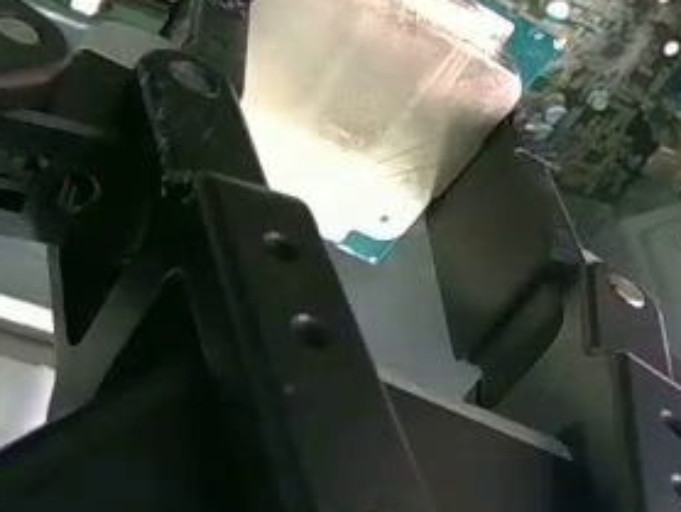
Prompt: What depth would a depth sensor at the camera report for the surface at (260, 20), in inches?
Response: Roughly 5.3 inches from the viewpoint.

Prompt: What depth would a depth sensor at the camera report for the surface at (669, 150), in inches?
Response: Roughly 13.9 inches from the viewpoint.

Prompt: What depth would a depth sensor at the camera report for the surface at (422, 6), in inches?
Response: Roughly 5.3 inches from the viewpoint.

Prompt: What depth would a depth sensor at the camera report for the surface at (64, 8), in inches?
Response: Roughly 13.2 inches from the viewpoint.

